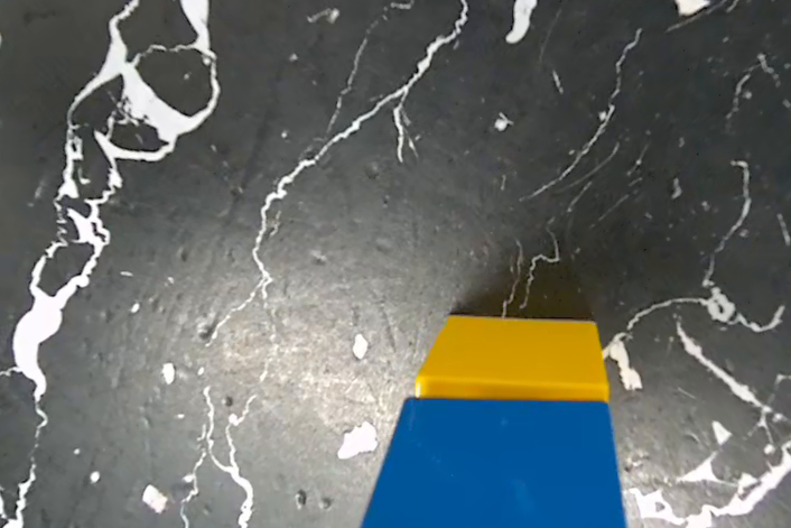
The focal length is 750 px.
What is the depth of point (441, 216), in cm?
15.6
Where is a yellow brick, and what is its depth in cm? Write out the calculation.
Location: (495, 359)
Edge pixels: (427, 356), (603, 360)
Size in the image = sqrt((603 - 427)^2 + (360 - 356)^2) = 176 px
Physical size: about 3.1 cm
Depth = focal length * physical size / size in the image = 750 * 3.1 / 176 = 13.2 cm
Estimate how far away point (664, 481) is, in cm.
16.1
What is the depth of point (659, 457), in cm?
16.0
